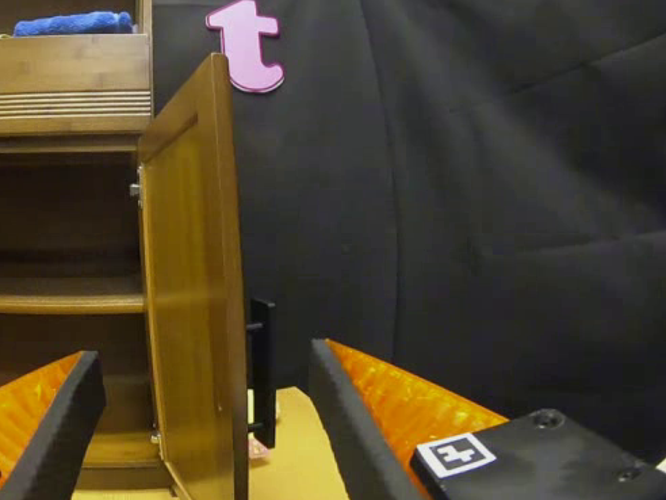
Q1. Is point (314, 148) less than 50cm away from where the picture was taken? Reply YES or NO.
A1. NO

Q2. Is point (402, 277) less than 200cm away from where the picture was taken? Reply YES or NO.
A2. YES

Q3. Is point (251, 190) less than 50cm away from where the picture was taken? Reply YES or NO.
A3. NO

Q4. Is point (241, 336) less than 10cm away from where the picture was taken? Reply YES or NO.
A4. NO

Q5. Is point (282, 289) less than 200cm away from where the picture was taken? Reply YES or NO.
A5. YES

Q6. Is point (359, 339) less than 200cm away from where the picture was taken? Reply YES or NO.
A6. YES

